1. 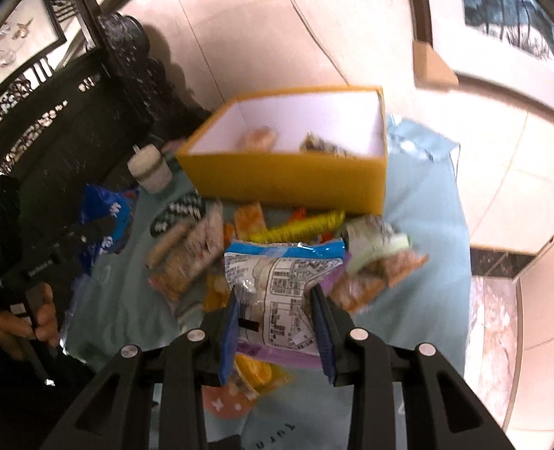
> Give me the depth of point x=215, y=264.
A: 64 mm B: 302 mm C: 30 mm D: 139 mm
B: 302 mm
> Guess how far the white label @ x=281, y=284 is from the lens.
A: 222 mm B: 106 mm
B: 106 mm
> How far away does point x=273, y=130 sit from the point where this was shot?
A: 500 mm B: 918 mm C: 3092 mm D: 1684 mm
A: 500 mm
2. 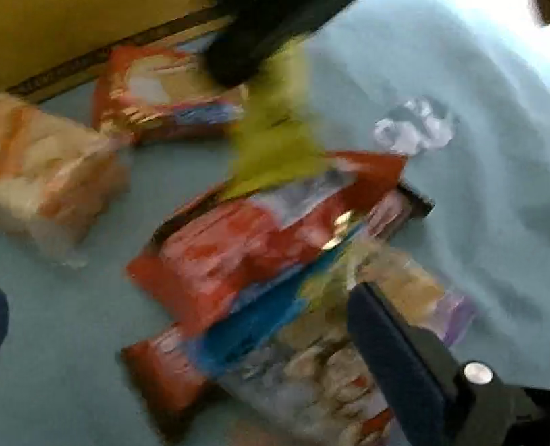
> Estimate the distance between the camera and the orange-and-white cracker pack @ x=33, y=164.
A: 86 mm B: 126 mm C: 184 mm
B: 126 mm
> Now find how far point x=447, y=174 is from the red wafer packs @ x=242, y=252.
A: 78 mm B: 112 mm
B: 112 mm
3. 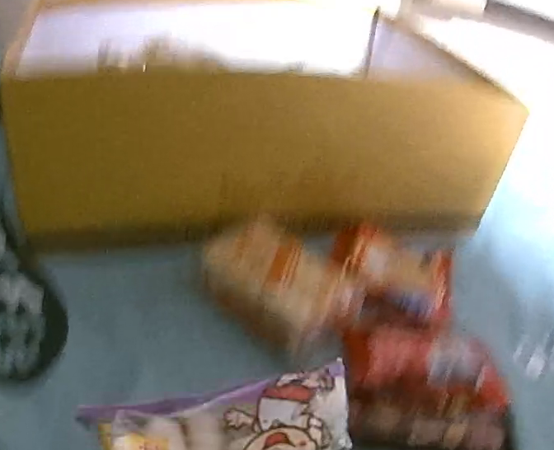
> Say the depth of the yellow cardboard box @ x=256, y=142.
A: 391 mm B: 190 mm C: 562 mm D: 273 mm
D: 273 mm
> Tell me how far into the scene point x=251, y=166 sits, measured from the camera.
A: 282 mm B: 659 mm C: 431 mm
A: 282 mm
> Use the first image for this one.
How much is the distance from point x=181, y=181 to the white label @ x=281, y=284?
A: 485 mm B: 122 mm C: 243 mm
A: 485 mm
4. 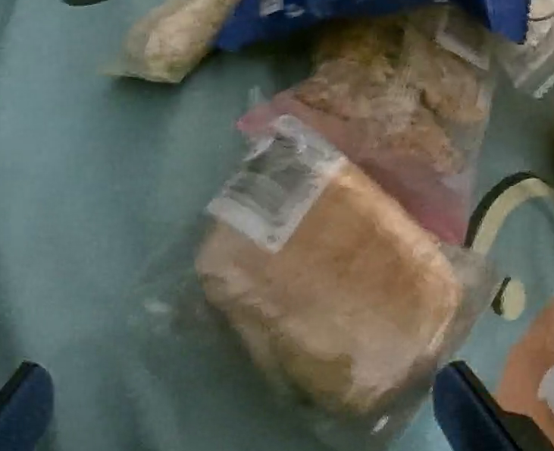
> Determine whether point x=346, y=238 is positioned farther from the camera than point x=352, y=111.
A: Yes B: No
B: No
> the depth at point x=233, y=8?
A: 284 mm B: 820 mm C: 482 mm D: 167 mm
D: 167 mm
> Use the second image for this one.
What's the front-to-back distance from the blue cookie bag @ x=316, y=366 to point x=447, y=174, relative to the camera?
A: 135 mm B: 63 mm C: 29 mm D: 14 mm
B: 63 mm
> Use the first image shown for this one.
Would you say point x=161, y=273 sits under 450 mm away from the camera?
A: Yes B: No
A: Yes
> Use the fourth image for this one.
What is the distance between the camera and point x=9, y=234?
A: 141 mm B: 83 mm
A: 141 mm
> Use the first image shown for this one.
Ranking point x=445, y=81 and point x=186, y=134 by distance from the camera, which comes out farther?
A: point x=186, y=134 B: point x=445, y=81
A: point x=186, y=134
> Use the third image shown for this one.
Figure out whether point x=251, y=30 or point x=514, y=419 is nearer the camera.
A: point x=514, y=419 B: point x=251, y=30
A: point x=514, y=419
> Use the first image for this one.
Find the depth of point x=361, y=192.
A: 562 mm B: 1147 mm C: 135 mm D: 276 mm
D: 276 mm
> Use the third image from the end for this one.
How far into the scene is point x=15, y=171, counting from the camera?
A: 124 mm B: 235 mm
A: 124 mm
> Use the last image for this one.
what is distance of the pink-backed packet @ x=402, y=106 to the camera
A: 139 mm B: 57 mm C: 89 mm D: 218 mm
A: 139 mm
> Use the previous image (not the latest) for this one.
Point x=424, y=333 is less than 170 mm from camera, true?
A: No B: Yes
A: No
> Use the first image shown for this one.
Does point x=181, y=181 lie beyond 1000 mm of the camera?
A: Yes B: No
B: No
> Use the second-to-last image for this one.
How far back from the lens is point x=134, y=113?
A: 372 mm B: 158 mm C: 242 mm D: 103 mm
C: 242 mm
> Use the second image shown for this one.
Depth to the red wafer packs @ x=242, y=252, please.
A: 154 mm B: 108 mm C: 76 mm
B: 108 mm
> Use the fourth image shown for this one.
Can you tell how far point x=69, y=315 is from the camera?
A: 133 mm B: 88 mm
A: 133 mm
